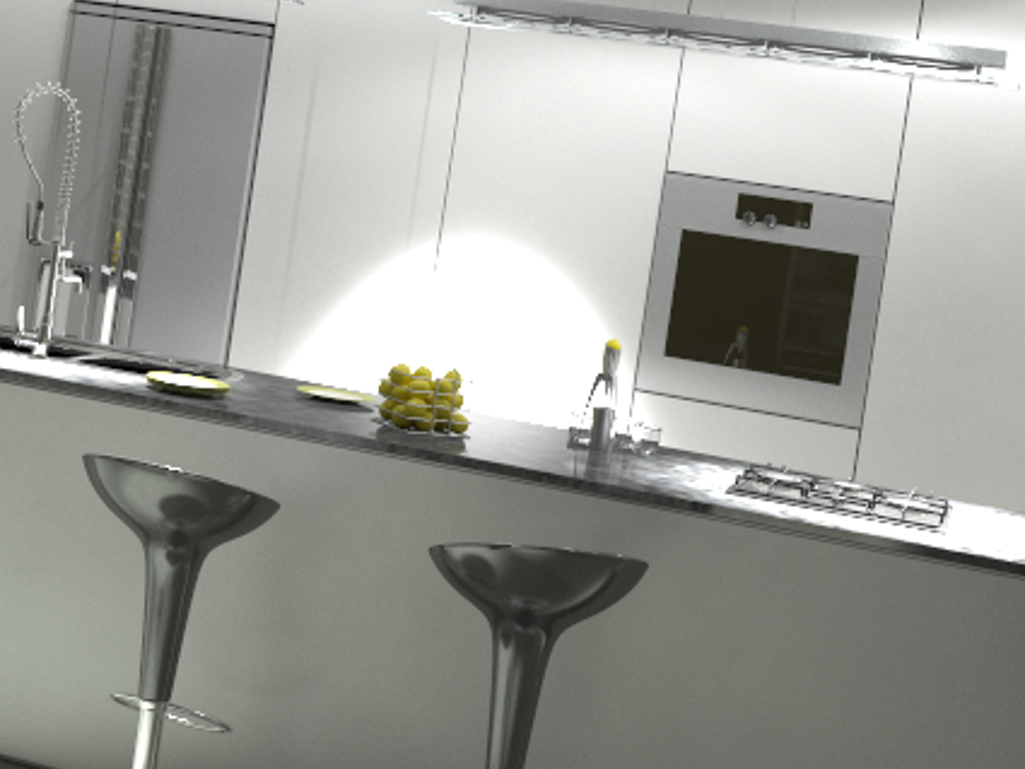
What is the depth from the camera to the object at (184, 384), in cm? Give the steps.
Edge pixels: (149, 381), (229, 387)
Real span parallel to the image plane ≈ 20.5 cm
Apparent span = sqrt((229 - 149)^2 + (387 - 381)^2) = 80 px
Focal length ≈ 2140 px
Distance from the camera = focal length * real span / apparent span = 2140 * 20.5 / 80 = 548.4 cm
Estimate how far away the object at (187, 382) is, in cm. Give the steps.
Edge pixels: (147, 379), (229, 386)
Real span parallel to the image plane ≈ 21.0 cm
Apparent span = sqrt((229 - 147)^2 + (386 - 379)^2) = 82 px
Distance from the camera = focal length * real span / apparent span = 2140 * 21.0 / 82 = 548.0 cm
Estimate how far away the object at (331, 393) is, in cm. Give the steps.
Edge pixels: (296, 389), (376, 401)
Real span parallel to the image plane ≈ 21.8 cm
Apparent span = sqrt((376 - 296)^2 + (401 - 389)^2) = 81 px
Distance from the camera = focal length * real span / apparent span = 2140 * 21.8 / 81 = 576.0 cm
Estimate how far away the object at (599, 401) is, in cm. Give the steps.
Edge pixels: (615, 338), (579, 442)
Real span parallel to the image plane ≈ 28.4 cm
Apparent span = sqrt((615 - 579)^2 + (442 - 338)^2) = 110 px
Distance from the camera = focal length * real span / apparent span = 2140 * 28.4 / 110 = 552.5 cm
